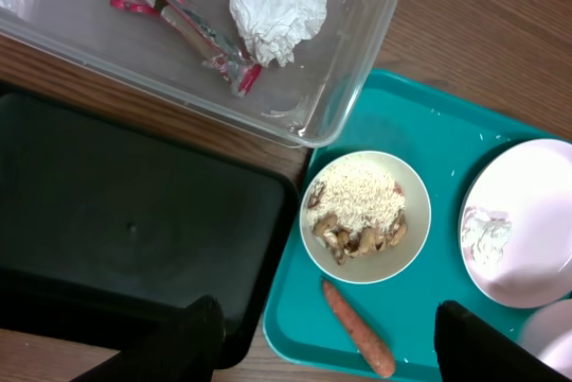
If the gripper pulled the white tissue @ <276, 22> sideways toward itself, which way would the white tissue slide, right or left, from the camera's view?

right

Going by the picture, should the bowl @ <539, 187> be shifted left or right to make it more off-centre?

right

